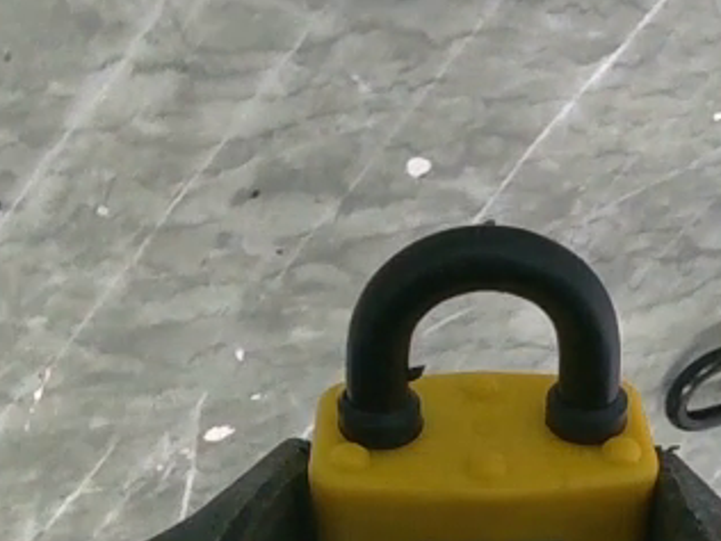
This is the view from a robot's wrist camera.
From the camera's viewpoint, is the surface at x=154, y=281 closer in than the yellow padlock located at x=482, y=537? No.
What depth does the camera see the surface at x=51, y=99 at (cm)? I'd estimate 21.2cm.
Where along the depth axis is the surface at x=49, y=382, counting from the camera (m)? Somewhere near 0.253m.
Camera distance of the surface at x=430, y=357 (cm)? Close to 30.1cm.
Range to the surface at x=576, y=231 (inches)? About 11.5in from the camera.
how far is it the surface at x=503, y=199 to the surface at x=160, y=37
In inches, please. The distance is about 4.1in.
